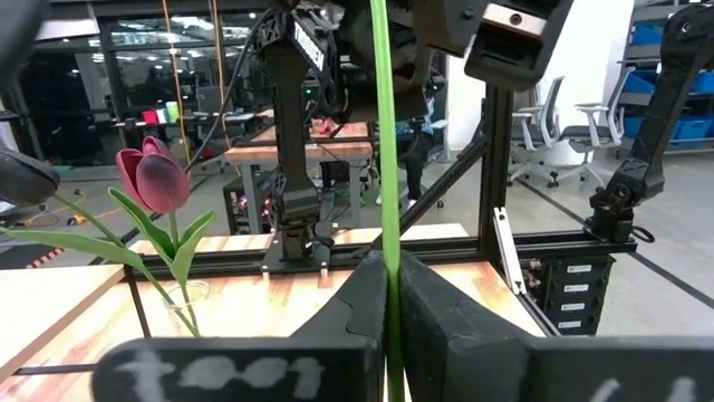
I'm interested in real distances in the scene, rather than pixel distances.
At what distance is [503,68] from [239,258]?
637 millimetres

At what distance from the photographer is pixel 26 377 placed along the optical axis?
1.509ft

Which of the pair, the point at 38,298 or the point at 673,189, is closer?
the point at 38,298

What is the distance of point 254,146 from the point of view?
77.58 inches

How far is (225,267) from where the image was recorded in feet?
2.24

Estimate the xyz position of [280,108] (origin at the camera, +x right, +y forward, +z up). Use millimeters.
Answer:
(-122, 559, 148)

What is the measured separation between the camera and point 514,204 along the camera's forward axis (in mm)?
3321

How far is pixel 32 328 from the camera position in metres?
0.32

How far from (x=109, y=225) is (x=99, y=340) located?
326.7 centimetres

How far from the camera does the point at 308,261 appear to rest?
2.187 ft

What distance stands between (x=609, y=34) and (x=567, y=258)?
4046 mm

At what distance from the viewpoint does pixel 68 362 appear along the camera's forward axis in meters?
0.48

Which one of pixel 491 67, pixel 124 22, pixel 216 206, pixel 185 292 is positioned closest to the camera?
pixel 491 67

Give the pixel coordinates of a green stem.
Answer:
(387, 201)

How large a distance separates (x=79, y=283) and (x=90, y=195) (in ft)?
14.44

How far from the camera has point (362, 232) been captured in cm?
83.1

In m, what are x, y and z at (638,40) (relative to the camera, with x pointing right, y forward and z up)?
(3.053, 3.903, 1.787)

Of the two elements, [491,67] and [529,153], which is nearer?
[491,67]
